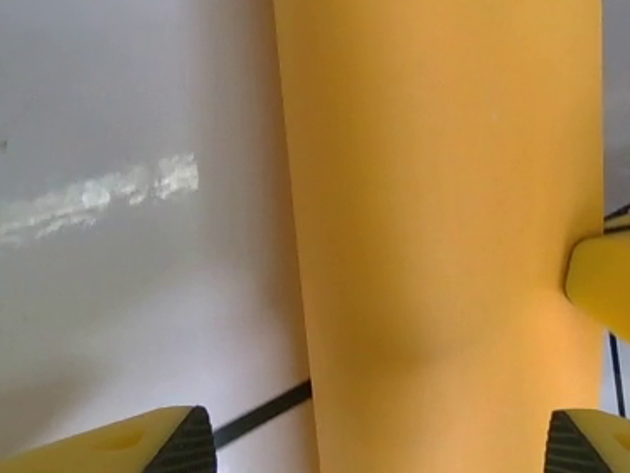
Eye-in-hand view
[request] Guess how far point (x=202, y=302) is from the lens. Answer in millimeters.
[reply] About 119mm.
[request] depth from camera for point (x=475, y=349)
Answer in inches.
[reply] It's roughly 5.1in from the lens.
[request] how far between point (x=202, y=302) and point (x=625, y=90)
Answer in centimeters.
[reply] Just about 15.6cm.
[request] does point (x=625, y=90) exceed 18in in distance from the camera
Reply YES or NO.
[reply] NO
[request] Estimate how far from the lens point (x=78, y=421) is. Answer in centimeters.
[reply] Roughly 10.7cm from the viewpoint.
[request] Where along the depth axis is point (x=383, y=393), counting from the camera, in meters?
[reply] Approximately 0.118m.
